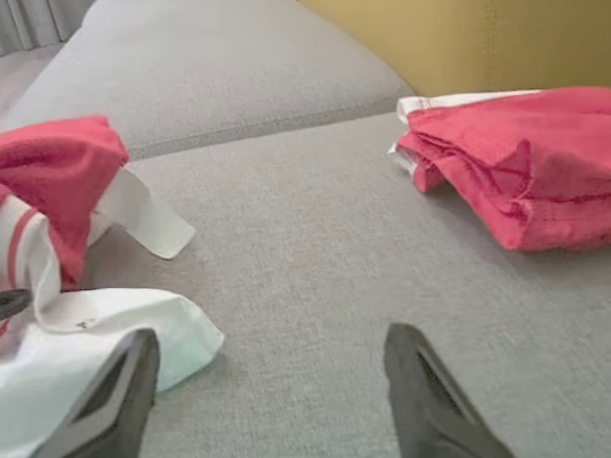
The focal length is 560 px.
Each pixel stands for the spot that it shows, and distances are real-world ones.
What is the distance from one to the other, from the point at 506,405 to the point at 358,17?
0.886 meters

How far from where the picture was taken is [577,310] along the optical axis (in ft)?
0.790

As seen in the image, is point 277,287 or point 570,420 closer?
point 570,420

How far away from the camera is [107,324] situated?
208mm

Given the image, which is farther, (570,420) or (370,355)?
(370,355)

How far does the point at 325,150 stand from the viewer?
0.416m

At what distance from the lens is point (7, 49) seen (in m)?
3.453

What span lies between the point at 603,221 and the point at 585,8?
1.413ft

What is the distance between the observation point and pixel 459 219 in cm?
30.8

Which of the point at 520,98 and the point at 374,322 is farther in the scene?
the point at 520,98

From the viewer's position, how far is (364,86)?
68.2 cm

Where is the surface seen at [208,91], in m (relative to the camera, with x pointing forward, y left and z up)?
(0.678, 0.117, 0.162)

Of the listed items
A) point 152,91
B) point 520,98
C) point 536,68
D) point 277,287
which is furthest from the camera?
point 152,91

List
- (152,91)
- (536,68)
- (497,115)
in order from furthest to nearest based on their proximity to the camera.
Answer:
(152,91), (536,68), (497,115)

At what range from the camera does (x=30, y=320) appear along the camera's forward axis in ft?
0.685

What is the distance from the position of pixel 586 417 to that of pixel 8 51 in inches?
155.82

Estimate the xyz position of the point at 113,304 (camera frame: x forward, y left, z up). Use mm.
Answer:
(213, 76, -29)

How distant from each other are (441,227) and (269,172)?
0.440ft

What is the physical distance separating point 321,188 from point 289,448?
0.194 metres

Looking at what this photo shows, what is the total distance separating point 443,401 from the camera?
8.6 cm

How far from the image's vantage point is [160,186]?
38.6 centimetres

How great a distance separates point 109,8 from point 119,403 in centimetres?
159.7

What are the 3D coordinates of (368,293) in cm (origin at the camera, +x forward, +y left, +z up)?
(25.8, -2.9, -3.0)
